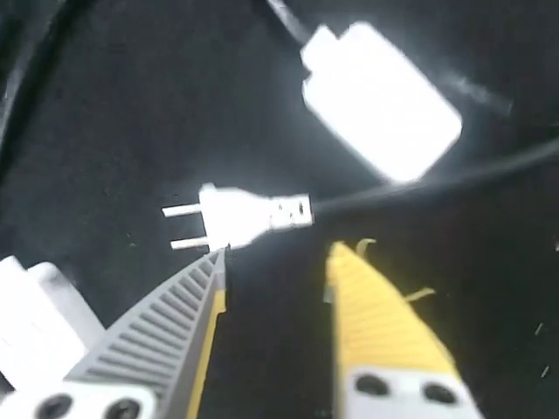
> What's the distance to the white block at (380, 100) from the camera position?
5.4 inches
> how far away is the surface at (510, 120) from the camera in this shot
5.8 inches
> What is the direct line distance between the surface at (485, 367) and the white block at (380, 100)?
4.9 inches
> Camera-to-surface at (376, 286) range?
4.3 inches
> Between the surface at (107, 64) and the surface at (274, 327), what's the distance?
4.4 inches
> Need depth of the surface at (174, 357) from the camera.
3.3 inches
